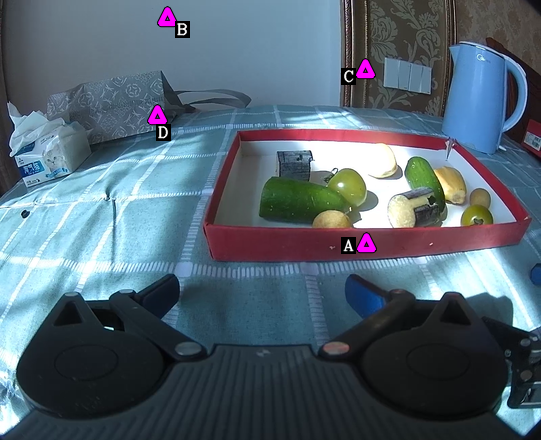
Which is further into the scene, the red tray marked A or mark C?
mark C
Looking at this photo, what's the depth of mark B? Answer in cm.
approximately 51.4 cm
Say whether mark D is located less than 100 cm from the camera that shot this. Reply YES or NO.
YES
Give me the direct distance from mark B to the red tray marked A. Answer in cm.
approximately 76.2 cm
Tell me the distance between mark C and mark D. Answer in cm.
approximately 53.7 cm
